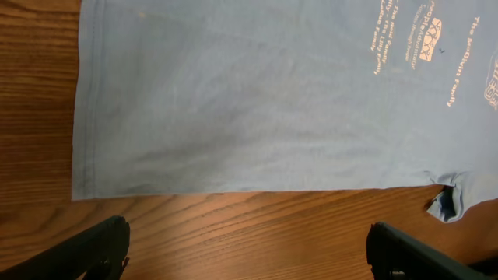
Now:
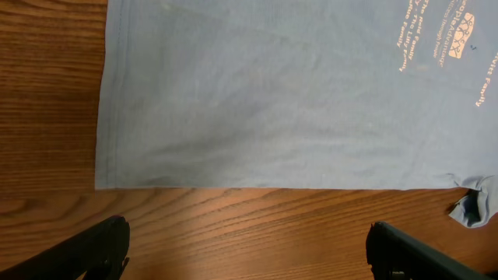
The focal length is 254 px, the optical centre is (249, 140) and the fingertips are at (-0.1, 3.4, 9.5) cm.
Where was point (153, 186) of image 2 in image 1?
[134, 194]
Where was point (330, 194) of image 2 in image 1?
[312, 196]
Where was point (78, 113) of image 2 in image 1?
[53, 122]
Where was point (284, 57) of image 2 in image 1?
[262, 63]
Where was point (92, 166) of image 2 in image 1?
[69, 177]
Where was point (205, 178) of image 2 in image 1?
[187, 184]
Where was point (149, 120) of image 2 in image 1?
[127, 128]
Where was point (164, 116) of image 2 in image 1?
[142, 124]
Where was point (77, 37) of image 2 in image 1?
[49, 46]
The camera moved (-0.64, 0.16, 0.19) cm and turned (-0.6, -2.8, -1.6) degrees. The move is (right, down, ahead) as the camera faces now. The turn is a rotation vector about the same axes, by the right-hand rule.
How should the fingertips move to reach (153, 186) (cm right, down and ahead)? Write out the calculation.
Same point in image 1: (134, 194)
Lens distortion: small
With the camera's turn undone = (134, 194) rotated by (0.6, 2.8, 1.6) degrees = (147, 187)
Shift in x = 147 - 153 = -6 px, too small to triangulate
Depth by eye ≈ 22.8 cm
Right of the camera = (x - centre x) · depth / focal length = (153 - 249) · 22.8 / 254 = -8.6 cm
Down from the camera = (y - centre y) · depth / focal length = (186 - 140) · 22.8 / 254 = 4.1 cm
From the fingertips = (right, down, depth) - fingertips = (-8.6, 4.1, 22.8) - (-0.1, 3.4, 9.5) = (-8.5, 0.7, 13.3) cm
Is that point where the fingertips would close? no
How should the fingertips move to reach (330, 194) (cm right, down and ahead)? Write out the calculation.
Same point in image 1: (312, 196)
Lens distortion: small
With the camera's turn undone = (312, 196) rotated by (0.6, 2.8, 1.6) degrees = (324, 196)
Shift in x = 324 - 330 = -6 px, too small to triangulate
Depth by eye ≈ 28.2 cm
Right of the camera = (x - centre x) · depth / focal length = (330 - 249) · 28.2 / 254 = 9.0 cm
Down from the camera = (y - centre y) · depth / focal length = (194 - 140) · 28.2 / 254 = 6.0 cm
From the fingertips = (right, down, depth) - fingertips = (9.0, 6.0, 28.2) - (-0.1, 3.4, 9.5) = (9.1, 2.6, 18.7) cm
Is that point where the fingertips would close? no
